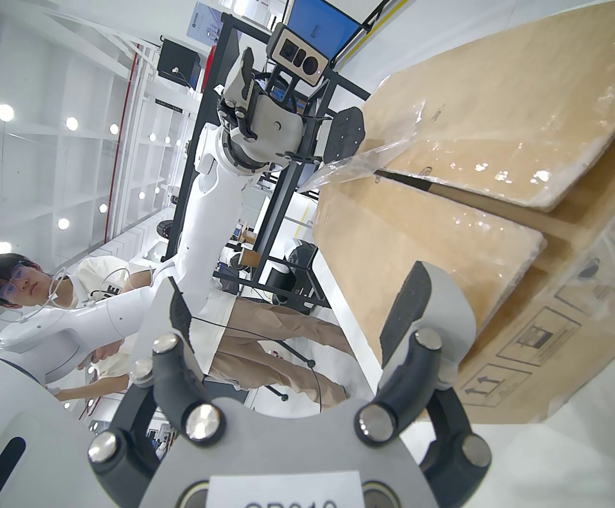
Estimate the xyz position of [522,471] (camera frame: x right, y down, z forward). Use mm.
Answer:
(199, 188, 181)

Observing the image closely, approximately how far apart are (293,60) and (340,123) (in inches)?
3.94

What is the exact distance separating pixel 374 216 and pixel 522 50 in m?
0.144

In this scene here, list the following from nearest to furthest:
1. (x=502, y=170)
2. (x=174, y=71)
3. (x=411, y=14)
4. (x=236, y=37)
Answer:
1. (x=502, y=170)
2. (x=236, y=37)
3. (x=411, y=14)
4. (x=174, y=71)

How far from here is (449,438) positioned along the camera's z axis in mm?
65

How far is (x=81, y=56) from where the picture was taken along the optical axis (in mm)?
3294

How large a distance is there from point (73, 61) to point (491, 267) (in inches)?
225.24

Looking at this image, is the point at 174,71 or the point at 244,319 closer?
the point at 244,319

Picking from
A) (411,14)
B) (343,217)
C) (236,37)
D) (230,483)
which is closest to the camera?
(230,483)

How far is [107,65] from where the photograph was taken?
3.713 m

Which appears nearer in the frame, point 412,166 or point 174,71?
point 412,166

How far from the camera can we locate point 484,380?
11.9 cm

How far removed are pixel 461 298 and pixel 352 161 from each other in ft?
0.612

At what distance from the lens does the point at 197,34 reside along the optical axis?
3361 mm

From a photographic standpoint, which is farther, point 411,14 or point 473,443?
point 411,14

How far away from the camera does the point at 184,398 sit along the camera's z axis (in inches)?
2.47

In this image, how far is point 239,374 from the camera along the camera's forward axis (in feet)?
2.774

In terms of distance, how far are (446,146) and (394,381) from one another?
6.05 inches

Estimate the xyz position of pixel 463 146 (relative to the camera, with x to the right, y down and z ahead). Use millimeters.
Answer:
(101, -68, 134)

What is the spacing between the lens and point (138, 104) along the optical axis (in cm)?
422.6

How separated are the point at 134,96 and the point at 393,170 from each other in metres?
5.901

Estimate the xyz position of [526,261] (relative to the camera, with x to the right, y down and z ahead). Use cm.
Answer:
(9.4, 0.2, 9.0)

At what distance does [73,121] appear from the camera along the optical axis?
141.09 inches
